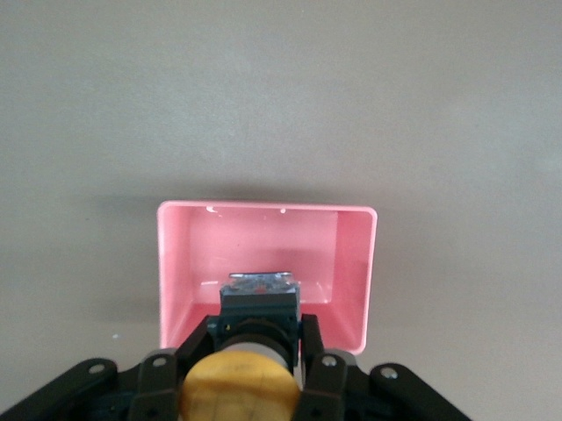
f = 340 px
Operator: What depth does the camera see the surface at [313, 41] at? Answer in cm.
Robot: 27.6 centimetres
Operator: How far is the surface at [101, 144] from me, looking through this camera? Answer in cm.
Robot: 27.1 centimetres
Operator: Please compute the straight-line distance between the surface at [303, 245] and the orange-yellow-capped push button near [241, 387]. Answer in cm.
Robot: 20.7 centimetres
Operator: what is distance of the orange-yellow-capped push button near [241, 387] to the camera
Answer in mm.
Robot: 98 millimetres
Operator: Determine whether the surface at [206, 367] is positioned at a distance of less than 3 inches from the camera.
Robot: no
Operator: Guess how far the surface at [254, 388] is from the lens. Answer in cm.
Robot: 9.8 centimetres
